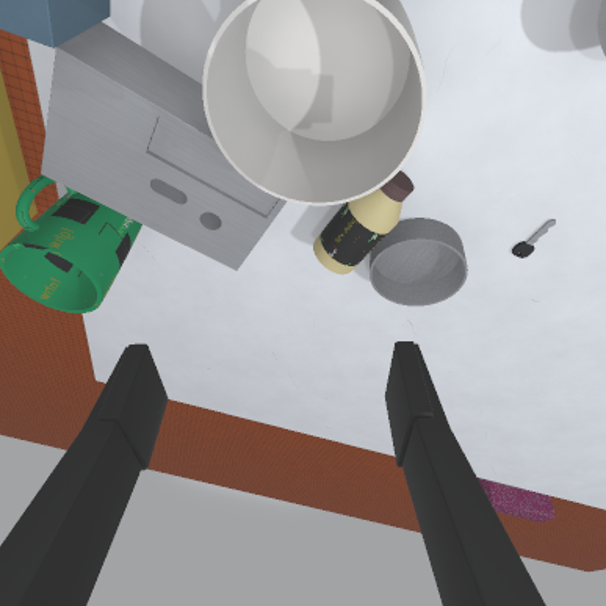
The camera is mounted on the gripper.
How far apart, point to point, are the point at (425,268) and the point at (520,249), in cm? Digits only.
10

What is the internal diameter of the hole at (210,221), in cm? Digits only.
2

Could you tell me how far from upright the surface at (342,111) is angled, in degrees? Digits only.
90

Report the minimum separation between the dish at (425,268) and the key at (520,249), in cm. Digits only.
5

